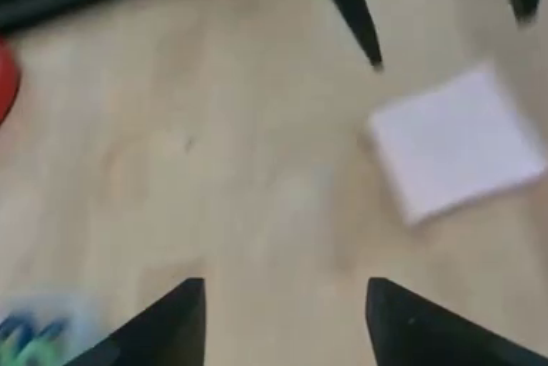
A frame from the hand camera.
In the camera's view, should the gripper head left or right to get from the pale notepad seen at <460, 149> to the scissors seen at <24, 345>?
left
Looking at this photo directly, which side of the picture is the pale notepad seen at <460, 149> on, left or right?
right
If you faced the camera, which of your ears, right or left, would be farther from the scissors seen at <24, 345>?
left
